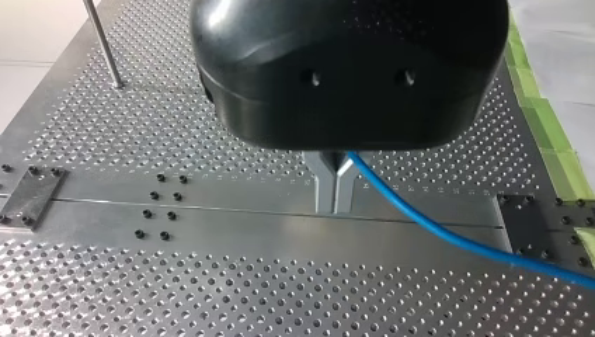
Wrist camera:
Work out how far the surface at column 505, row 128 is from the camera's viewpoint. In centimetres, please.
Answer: 66 cm
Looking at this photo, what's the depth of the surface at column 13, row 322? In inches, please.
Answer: 17 in
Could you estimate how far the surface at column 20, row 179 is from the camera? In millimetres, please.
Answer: 569 mm
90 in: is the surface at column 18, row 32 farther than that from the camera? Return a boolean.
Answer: false
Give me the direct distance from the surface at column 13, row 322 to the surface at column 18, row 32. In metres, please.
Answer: 1.70 m
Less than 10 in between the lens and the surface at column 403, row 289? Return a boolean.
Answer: false
